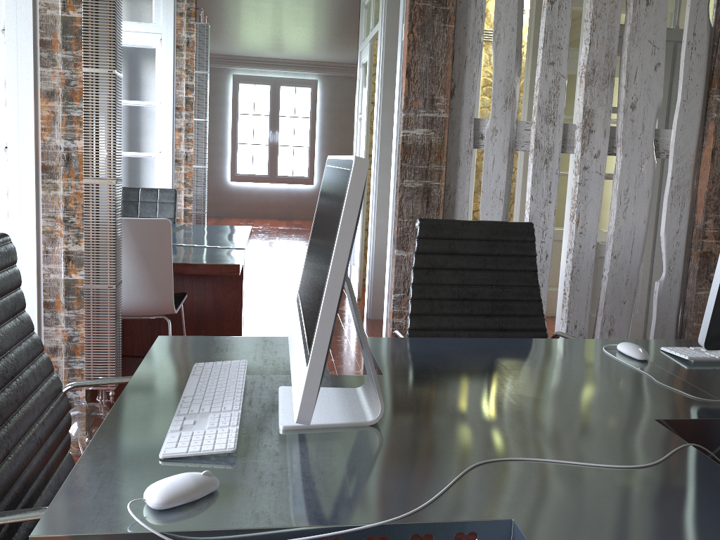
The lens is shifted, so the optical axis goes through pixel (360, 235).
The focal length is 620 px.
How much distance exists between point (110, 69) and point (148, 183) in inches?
142

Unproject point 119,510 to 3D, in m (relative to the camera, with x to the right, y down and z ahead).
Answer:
(-0.32, 0.37, 0.83)

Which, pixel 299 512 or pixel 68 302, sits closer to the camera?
pixel 299 512

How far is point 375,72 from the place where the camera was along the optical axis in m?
5.82

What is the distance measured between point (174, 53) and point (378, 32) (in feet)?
5.96

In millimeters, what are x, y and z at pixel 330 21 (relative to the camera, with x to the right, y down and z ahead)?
(-384, -2816, 8202)

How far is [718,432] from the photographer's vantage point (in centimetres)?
124

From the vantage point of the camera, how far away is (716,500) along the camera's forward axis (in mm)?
928

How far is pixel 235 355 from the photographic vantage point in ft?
4.88

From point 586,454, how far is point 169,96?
492cm

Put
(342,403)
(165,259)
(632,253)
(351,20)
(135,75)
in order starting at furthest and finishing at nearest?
(351,20) > (135,75) > (165,259) > (632,253) > (342,403)

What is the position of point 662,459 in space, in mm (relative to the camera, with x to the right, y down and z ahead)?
(509, 377, 1046)

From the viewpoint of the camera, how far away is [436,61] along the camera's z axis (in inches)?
91.9

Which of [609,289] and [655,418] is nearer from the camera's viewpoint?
[655,418]

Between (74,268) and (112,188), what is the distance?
1.09ft

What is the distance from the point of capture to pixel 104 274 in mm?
2334

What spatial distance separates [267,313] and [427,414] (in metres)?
3.71

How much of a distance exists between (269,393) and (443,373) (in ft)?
1.35

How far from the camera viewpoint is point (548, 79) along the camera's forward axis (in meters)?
2.45

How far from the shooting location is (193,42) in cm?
525

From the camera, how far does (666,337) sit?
2656 mm

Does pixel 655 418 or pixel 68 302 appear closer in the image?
pixel 655 418

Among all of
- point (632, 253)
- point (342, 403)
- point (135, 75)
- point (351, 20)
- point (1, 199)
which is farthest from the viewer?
point (351, 20)
